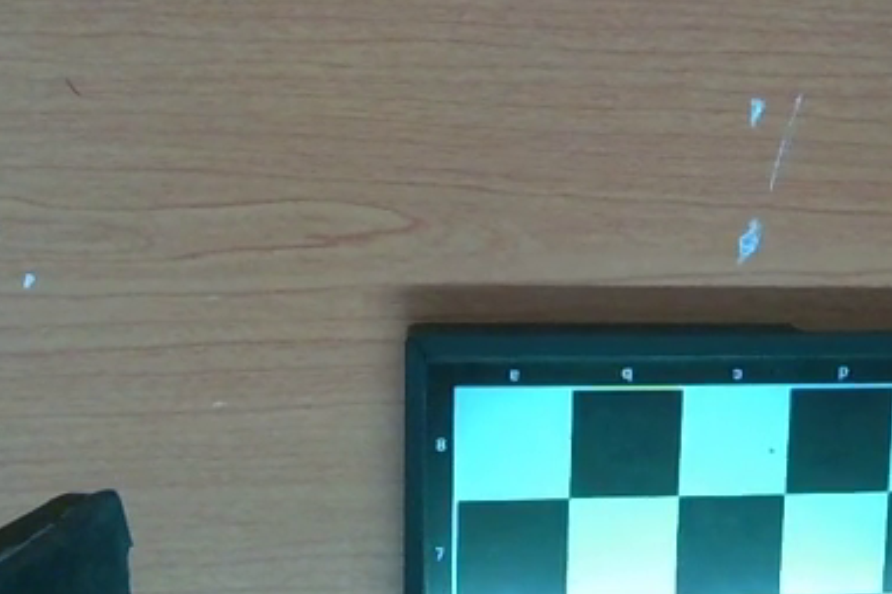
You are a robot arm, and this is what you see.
the board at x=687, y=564 lateral position vs fingertips: Right by 3.9 centimetres
up-down alignment to the board, tool frame: Down by 12.9 centimetres
